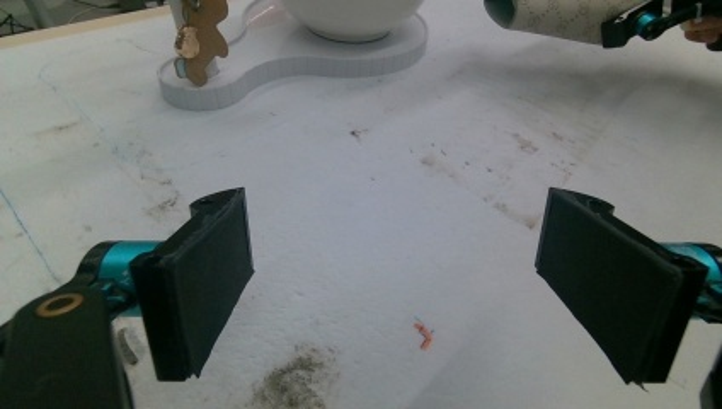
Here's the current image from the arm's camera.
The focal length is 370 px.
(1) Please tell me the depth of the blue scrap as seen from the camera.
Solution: not found
(2) closer to camera: the spot at (297, 232) or the spot at (331, 138)?
Solution: the spot at (297, 232)
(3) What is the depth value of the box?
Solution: box not visible
(4) What depth does the camera see the tiny orange scrap at?
Solution: 0.149 metres
